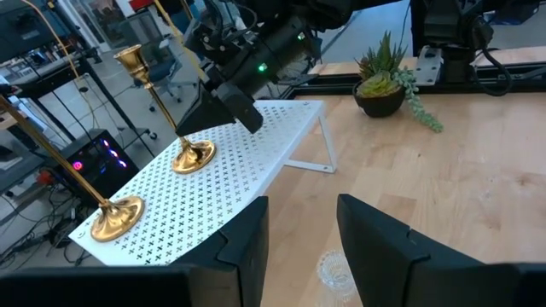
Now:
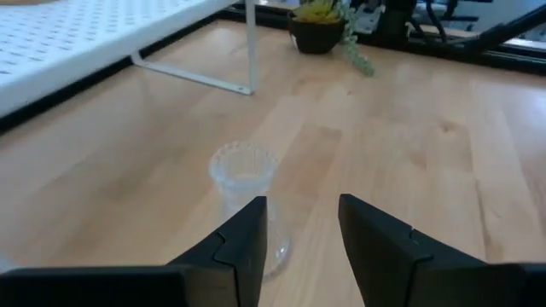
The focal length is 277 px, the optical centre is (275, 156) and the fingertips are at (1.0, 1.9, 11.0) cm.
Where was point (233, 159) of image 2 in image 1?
[331, 265]
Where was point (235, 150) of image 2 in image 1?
[332, 259]
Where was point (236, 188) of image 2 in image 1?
[333, 287]
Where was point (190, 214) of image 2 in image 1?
[305, 288]
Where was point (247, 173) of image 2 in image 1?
[339, 271]
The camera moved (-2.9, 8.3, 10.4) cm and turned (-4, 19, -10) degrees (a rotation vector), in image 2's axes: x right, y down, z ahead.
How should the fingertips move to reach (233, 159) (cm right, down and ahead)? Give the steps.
Same point in image 1: (331, 265)
Lens distortion: small
Corrected for the turn = (331, 265) rotated by (4, -19, 10) degrees = (221, 243)
Shift in y = 243 − 159 = 84 px
Pixels from centre = 243 − 156 = 87 px
Depth = (focal length × move down − pixels from centre × move ahead) / shift = (277 × 8.3 − 87 × 10.4) / 84 = (2299.1 − 904.8) / 84 = 1394.3 / 84 = 16.6 cm
Right of the camera = (x − centre x) × depth / focal length = (233 − 275) × 16.6 / 277 = -2.5 cm
Down from the camera = (y − centre y) × depth / focal length = (159 − 156) × 16.6 / 277 = 0.2 cm
From the fingertips = (right, down, depth) − fingertips = (-2.5, 0.2, 16.6) − (1.0, 1.9, 11.0) = (-3.5, -1.7, 5.6) cm
If I closed now, would that point be between the fingertips? no
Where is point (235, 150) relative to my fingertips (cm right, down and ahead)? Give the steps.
Same point in image 1: (332, 259)
Lens distortion: small
Corrected for the turn = (332, 259) rotated by (4, -19, 10) degrees = (223, 237)
Shift in y = 237 − 150 = 87 px
Pixels from centre = 237 − 156 = 81 px
Depth = (focal length × move down − pixels from centre × move ahead) / shift = (277 × 8.3 − 81 × 10.4) / 87 = (2299.1 − 842.4) / 87 = 1456.7 / 87 = 16.7 cm
Right of the camera = (x − centre x) × depth / focal length = (235 − 275) × 16.7 / 277 = -2.4 cm
Down from the camera = (y − centre y) × depth / focal length = (150 − 156) × 16.7 / 277 = -0.4 cm
From the fingertips = (right, down, depth) − fingertips = (-2.4, -0.4, 16.7) − (1.0, 1.9, 11.0) = (-3.4, -2.3, 5.7) cm
If I closed now, would that point be between the fingertips? no
